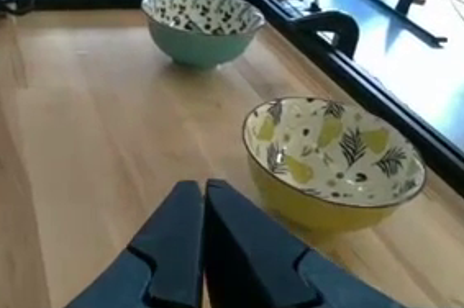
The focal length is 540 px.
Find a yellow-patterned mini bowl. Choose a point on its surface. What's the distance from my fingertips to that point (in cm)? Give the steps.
Where the fingertips would meet: pixel (207, 205), depth ~ 10.9 cm
Yellow-patterned mini bowl: pixel (336, 167), depth ~ 39.9 cm
Forward = object depth - fingertip depth = 39.9 - 10.9 = 29.0 cm
Right of the fingertips ~ 12.5 cm
Down from the fingertips ~ 2.1 cm
Straight-line distance = sqrt(forward**2 + right**2 + down**2) = sqrt(29.0**2 + 12.5**2 + 2.1**2) = 31.6 cm
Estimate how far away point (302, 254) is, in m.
0.07
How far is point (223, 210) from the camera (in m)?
0.09
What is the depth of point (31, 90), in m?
0.47
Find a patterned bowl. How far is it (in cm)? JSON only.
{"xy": [191, 12], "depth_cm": 57.7}
